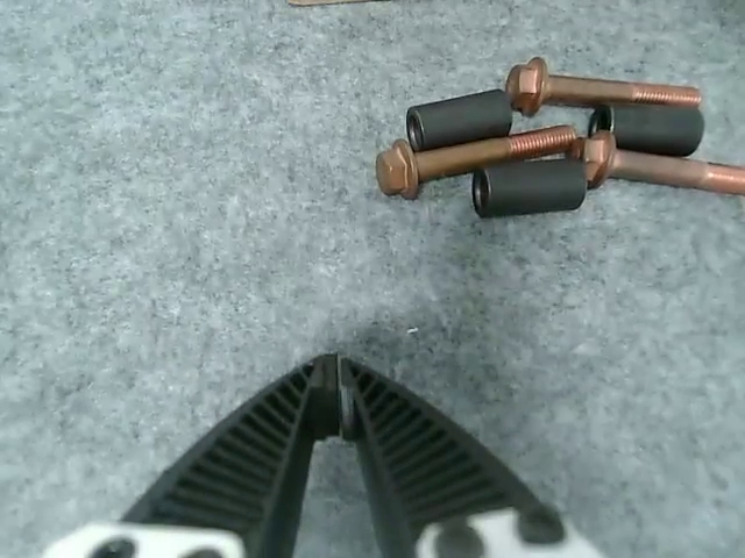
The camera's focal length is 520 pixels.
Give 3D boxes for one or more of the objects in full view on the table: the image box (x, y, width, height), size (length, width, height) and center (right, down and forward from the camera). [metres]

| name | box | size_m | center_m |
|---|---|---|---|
| black cylindrical sleeve | [471, 159, 116, 60] | [0.036, 0.016, 0.017] | [0.052, -0.029, 0.181] |
| copper flange bolt | [376, 126, 200, 74] | [0.074, 0.018, 0.019] | [0.037, -0.042, 0.185] |
| black cylindrical sleeve | [406, 90, 106, 61] | [0.035, 0.016, 0.018] | [0.030, -0.053, 0.189] |
| black cylindrical sleeve | [589, 105, 115, 52] | [0.036, 0.016, 0.018] | [0.098, -0.052, 0.192] |

